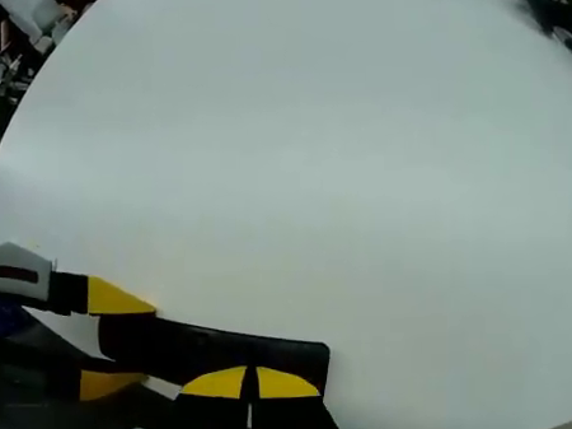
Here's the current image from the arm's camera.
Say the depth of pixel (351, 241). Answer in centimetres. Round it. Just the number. 14
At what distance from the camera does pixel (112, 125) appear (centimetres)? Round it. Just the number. 22
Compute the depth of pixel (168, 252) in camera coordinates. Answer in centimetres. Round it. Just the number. 16
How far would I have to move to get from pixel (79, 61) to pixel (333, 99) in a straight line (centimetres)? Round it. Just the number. 46
